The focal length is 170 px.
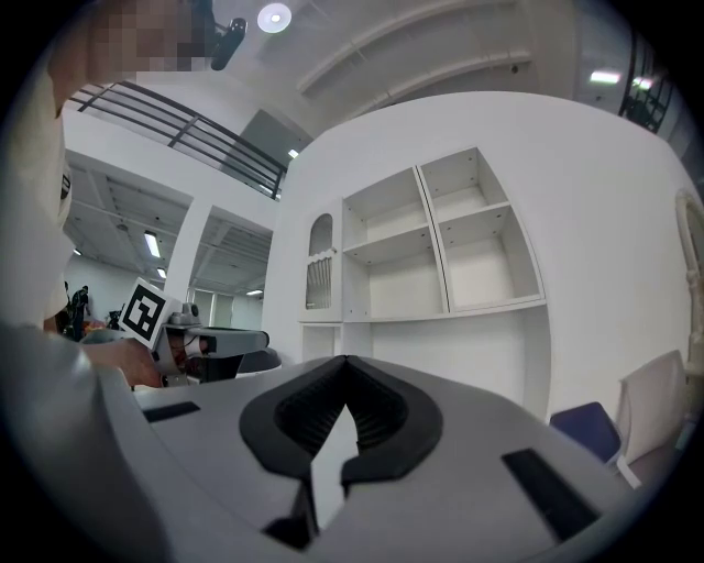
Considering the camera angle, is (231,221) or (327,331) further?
(231,221)

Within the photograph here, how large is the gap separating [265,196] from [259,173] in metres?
0.598

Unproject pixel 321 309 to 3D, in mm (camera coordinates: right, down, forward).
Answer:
(-130, 152, 761)

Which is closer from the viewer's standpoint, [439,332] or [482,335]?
[482,335]

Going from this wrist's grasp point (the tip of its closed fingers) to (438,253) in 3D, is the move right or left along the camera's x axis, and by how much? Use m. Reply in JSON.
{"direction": "right", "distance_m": 0.303}

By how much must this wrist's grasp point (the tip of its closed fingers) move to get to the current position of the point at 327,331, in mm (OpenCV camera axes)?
(-128, 276, 862)

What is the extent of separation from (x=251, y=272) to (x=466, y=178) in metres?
4.573

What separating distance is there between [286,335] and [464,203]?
1.536 m

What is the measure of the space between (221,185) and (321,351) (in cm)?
204.0

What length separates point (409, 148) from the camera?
3.201ft

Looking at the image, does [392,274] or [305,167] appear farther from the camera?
[305,167]

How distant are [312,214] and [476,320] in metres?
1.032

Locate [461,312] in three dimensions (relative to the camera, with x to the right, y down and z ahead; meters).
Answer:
(0.331, 0.107, 0.433)

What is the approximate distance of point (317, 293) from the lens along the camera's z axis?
81.8cm

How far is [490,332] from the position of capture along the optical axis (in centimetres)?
53.5

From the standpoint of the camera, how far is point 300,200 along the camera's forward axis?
1.713 meters

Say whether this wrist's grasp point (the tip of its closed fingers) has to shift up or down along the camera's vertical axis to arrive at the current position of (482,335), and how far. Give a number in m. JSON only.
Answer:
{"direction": "down", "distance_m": 0.187}

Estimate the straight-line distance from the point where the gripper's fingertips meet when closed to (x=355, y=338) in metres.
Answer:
0.671

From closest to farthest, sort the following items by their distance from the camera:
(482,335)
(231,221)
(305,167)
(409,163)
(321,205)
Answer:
(482,335), (409,163), (321,205), (231,221), (305,167)

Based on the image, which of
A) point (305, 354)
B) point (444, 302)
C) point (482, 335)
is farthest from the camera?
point (305, 354)

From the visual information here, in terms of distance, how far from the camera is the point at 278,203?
208.4cm

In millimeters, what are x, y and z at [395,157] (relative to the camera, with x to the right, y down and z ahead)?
(333, -867, 1037)

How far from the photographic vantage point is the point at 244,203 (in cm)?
169.1

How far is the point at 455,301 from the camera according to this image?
2.120 feet

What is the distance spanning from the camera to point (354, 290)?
797 millimetres

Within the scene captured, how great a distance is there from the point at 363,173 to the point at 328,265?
0.891 metres

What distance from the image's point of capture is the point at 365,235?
1005 mm
